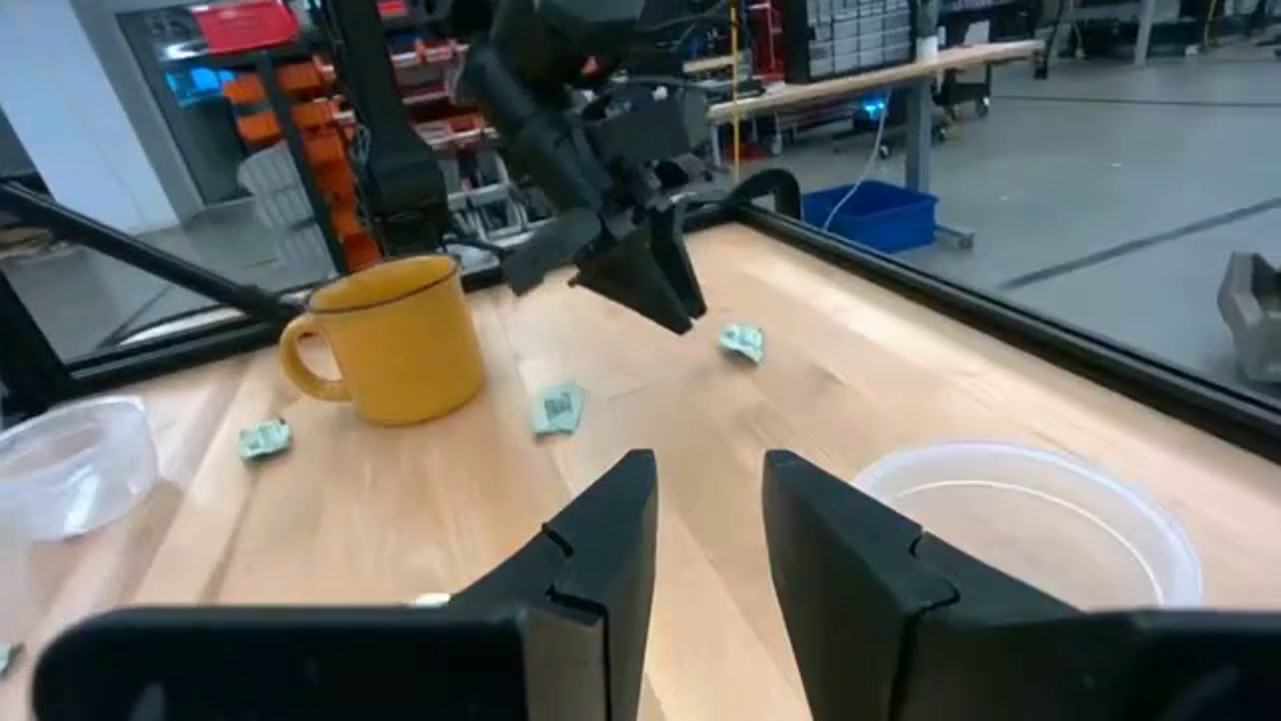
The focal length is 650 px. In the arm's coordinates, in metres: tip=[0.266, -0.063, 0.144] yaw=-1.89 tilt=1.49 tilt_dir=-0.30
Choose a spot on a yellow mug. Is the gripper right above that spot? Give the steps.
Yellow mug: pixel (389, 317)
Going straight down, the gripper lands: below the picture
Offset right in the picture: about -0.188 m
Offset up in the picture: about 0.300 m
Picture right, in the arm's axes = (cos(yaw), sin(yaw)) = (cos(-1.89), sin(-1.89)) = (-0.314, -0.949)
Picture up, in the arm's axes = (-sin(yaw), cos(yaw)) = (0.949, -0.314)
Move = offset right * picture right + offset up * picture up = -0.188 * (-0.314, -0.949) + 0.300 * (0.949, -0.314) = (0.344, 0.084) m
New position = tip + move = (0.266, -0.063) + (0.344, 0.084) = (0.610, 0.021) m
Distance to move = sqrt(0.344^2 + 0.084^2) = 0.354 m
Lined up (within 0.02 m)? 0.354 >= 0.02, so no
